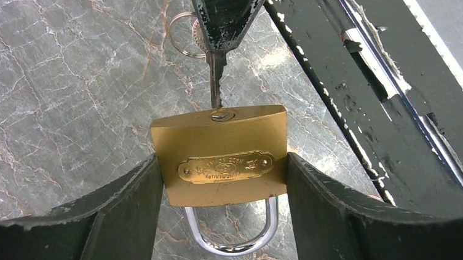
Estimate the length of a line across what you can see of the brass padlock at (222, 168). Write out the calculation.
Real size ≈ 5.1 cm
Edge pixels: (217, 109), (226, 204)
Apparent size = √((226 − 217)² + (204 − 109)²) = 95 px
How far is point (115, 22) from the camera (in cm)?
20.8
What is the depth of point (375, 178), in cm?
21.5
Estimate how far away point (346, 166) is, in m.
0.21
